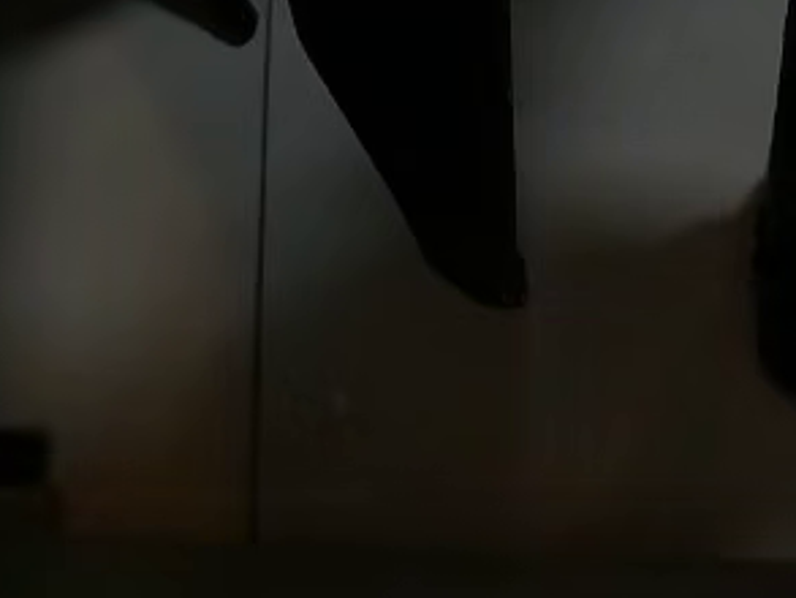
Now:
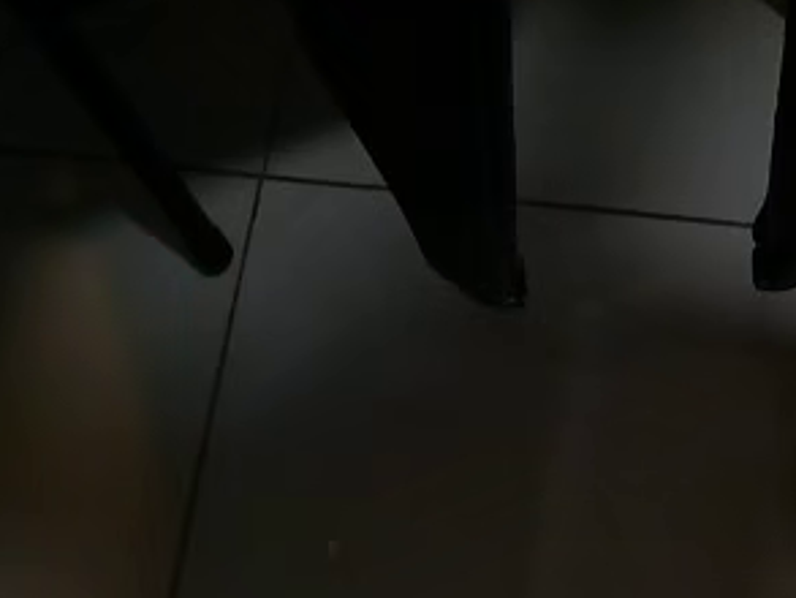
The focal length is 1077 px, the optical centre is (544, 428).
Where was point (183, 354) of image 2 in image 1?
[226, 124]
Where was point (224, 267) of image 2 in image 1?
[250, 35]
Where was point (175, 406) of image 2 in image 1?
[226, 176]
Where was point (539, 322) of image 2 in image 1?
[579, 32]
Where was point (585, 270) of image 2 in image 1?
out of view
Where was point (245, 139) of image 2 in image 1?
out of view
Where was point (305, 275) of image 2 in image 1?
hidden
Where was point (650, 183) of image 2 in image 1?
out of view
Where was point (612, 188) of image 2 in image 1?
out of view
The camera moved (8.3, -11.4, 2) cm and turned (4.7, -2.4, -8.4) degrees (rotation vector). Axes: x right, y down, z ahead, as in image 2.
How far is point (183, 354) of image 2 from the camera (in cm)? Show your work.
In image 1: (226, 124)
Lens distortion: small
With the camera's turn undone = (226, 124) rotated by (-4.7, 2.4, 8.4) degrees = (320, 182)
Shift in y = 182 − 354 = -172 px
Pixels from centre = 182 − 428 = -246 px
Depth = (focal length × move down − pixels from centre × move ahead) ÷ shift = (1077 × (-11.4) − (-246) × 2) ÷ (-172) = (-12277.8 − (-492)) ÷ (-172) = -11785.8 ÷ (-172) = 68.5 cm
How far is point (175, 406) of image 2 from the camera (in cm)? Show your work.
In image 1: (226, 176)
Lens distortion: small
With the camera's turn undone = (226, 176) rotated by (-4.7, 2.4, 8.4) degrees = (312, 230)
Shift in y = 230 − 406 = -176 px
Pixels from centre = 230 − 428 = -198 px
Depth = (focal length × move down − pixels from centre × move ahead) ÷ shift = (1077 × (-11.4) − (-198) × 2) ÷ (-176) = (-12277.8 − (-396)) ÷ (-176) = -11881.8 ÷ (-176) = 67.5 cm
